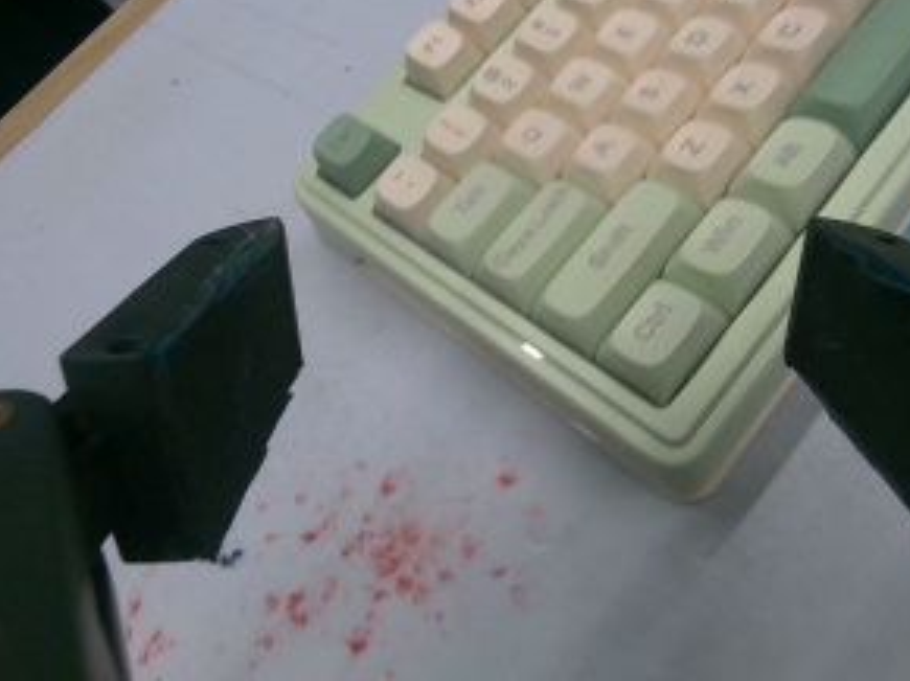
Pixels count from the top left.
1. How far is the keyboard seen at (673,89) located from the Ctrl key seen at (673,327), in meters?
0.063
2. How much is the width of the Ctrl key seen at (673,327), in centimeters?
1.7
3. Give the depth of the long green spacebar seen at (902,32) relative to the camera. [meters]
0.148
